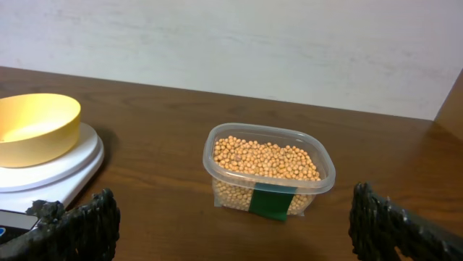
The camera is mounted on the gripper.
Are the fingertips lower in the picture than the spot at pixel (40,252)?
no
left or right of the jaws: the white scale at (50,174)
left
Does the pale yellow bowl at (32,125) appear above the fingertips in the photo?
yes
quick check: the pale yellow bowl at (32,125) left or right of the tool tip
left
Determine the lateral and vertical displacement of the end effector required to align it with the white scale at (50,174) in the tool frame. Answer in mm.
209 mm to the left, 89 mm down
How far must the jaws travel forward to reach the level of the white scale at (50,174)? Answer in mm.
roughly 151 mm
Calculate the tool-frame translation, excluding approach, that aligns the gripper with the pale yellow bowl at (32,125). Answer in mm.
272 mm to the left, 56 mm down
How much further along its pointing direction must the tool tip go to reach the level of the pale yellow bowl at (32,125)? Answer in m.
roughly 0.220 m
